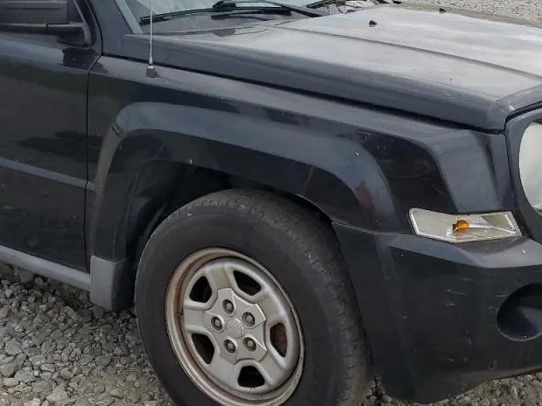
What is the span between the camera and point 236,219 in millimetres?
2694

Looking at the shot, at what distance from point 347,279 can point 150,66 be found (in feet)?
3.11

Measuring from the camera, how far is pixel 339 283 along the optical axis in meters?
2.62

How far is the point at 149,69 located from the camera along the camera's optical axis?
114 inches

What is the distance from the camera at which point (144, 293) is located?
299 cm

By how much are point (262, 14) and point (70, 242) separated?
1.13 m

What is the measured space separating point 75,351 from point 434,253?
1.70 meters

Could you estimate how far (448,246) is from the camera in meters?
2.47

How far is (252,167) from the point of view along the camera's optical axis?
266 centimetres

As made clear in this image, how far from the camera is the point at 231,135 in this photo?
268cm

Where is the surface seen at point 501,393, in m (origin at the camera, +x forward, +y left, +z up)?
(3.39, -0.83, -0.68)

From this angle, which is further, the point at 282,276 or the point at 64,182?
the point at 64,182

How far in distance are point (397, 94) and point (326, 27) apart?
0.78m

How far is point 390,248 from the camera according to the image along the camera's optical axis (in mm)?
2495

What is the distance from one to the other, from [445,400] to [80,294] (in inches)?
69.7

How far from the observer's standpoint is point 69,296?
4.03 meters

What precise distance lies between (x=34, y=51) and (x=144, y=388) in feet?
4.29

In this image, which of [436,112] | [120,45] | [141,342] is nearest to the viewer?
[436,112]

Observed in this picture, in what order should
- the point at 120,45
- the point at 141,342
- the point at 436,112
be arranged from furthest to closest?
1. the point at 141,342
2. the point at 120,45
3. the point at 436,112

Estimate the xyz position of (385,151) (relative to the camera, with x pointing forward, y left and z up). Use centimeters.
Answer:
(248, -31, 14)

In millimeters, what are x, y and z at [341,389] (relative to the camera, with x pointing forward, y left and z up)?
(2677, -200, -540)

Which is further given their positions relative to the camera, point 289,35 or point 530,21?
point 530,21
